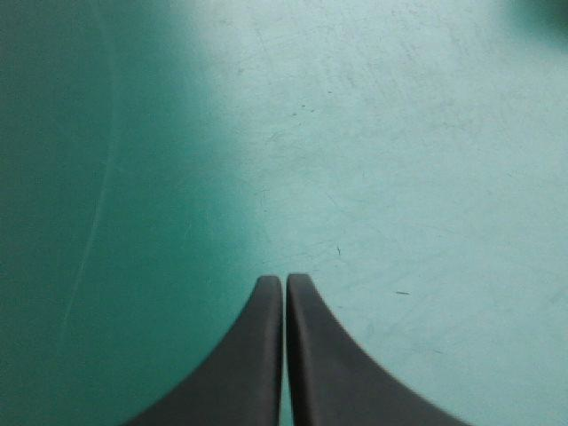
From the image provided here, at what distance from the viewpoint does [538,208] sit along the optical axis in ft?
1.088

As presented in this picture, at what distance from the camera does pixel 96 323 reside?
304 mm

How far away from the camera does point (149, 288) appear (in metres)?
0.314

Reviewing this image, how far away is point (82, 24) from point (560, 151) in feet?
1.611

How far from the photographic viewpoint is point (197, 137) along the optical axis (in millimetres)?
392

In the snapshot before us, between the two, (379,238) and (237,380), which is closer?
(237,380)

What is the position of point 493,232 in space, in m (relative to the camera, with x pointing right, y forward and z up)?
(0.154, 0.322, -0.031)

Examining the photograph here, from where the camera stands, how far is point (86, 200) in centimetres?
36.1

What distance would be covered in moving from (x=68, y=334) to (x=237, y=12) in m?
0.364

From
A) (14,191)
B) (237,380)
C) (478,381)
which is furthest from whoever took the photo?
(14,191)

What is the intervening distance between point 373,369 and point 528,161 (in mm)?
341

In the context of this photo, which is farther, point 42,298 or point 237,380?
point 42,298

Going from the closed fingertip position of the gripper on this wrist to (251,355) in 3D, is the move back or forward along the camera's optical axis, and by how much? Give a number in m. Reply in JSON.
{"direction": "back", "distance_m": 0.042}

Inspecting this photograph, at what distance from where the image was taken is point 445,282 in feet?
0.995

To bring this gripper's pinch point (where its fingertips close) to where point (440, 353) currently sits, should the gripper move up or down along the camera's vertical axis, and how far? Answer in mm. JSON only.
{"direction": "down", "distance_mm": 71}

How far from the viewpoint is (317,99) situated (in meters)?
0.409

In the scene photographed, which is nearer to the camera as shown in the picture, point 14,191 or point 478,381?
point 478,381

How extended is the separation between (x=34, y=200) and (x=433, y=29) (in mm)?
410

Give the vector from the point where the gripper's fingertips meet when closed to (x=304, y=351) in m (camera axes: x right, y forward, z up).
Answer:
(0.003, -0.040, 0.003)

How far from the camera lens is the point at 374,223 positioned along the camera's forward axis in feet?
1.091

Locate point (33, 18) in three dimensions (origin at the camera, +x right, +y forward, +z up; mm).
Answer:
(-281, 504, 197)

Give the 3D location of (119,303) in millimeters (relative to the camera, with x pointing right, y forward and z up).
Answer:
(-113, 310, -79)

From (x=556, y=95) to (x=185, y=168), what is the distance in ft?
1.091

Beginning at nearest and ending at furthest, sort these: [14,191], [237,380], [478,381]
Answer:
[237,380] < [478,381] < [14,191]

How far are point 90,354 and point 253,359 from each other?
0.852ft

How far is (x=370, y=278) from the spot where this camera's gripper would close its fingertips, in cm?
20.0

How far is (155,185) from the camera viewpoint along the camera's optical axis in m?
0.364
